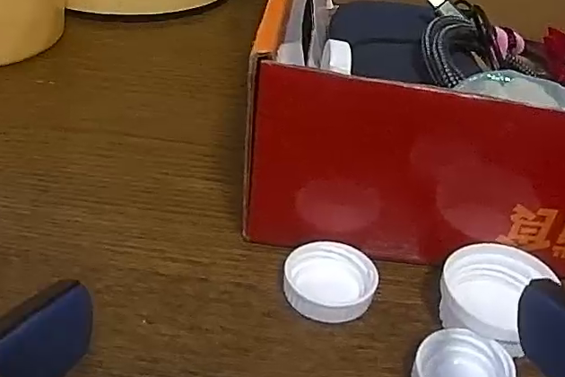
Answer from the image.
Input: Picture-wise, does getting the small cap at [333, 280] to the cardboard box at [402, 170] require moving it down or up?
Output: up
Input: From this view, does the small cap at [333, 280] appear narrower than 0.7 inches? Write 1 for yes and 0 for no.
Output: 0
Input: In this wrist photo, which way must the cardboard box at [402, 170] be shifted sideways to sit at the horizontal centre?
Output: left
